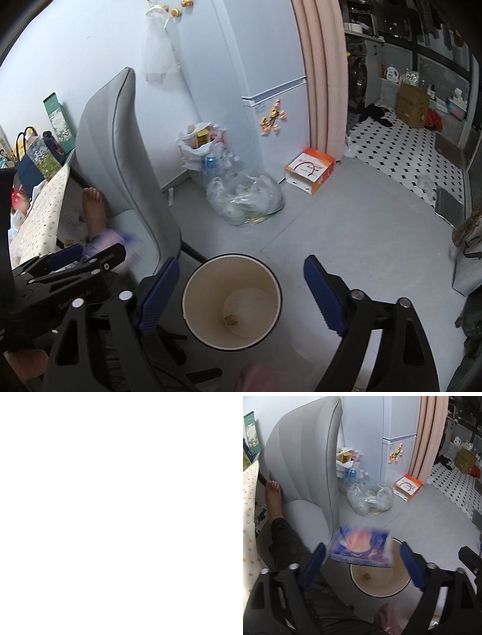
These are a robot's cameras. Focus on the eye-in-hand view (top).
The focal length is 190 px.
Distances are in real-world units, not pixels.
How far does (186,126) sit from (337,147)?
0.98m

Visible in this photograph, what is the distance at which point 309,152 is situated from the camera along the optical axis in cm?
111.7

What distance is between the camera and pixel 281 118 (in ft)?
2.84

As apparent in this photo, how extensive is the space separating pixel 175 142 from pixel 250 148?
54.3 cm

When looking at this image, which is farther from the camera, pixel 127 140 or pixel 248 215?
pixel 248 215

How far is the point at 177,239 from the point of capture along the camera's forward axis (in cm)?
53.8

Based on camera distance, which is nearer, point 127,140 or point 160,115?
point 127,140

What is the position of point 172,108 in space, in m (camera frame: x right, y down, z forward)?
(-0.426, -0.559, 1.027)

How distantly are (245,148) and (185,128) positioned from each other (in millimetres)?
464

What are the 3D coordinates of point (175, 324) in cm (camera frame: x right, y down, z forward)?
(-31.5, 60.5, 69.0)

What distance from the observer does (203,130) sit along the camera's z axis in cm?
104.8

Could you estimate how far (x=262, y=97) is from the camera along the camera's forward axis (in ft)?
2.40

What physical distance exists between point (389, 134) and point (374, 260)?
131.6cm

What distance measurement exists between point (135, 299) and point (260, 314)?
572 mm

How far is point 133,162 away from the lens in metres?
0.33

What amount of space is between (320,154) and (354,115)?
2.632 ft

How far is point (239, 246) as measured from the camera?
916 mm

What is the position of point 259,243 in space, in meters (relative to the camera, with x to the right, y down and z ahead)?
(0.094, 0.232, 0.901)

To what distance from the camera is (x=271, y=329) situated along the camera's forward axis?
0.31 metres

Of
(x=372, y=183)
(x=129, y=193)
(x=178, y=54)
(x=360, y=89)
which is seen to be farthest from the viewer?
(x=360, y=89)

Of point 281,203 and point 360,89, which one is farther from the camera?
point 360,89

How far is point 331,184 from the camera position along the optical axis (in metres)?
1.04

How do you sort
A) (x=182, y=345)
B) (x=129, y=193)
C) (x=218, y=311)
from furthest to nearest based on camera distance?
(x=182, y=345) → (x=218, y=311) → (x=129, y=193)
